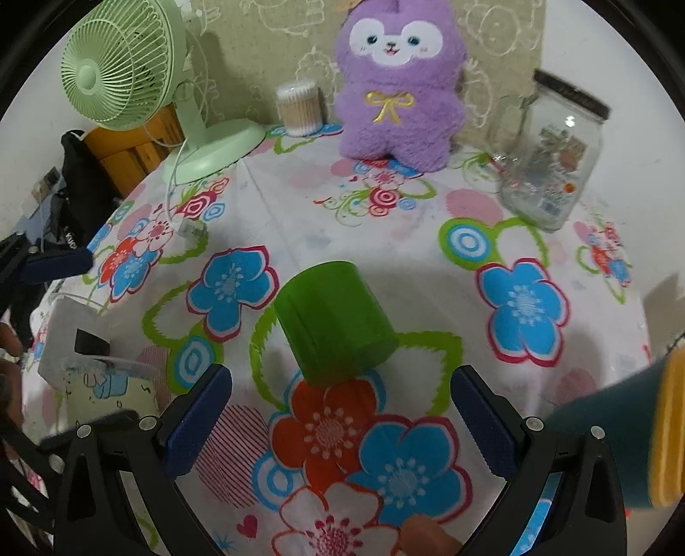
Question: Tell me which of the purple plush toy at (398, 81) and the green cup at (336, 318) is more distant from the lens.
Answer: The purple plush toy sits farther back.

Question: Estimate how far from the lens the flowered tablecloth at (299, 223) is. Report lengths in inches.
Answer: Approximately 8.4 in.

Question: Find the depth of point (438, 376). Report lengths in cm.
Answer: Approximately 13.8 cm.

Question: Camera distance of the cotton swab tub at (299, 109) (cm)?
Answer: It's roughly 28.2 cm from the lens.

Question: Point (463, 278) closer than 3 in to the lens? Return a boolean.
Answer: false

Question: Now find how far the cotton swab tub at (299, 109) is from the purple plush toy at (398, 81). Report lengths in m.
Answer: About 0.159 m apart.

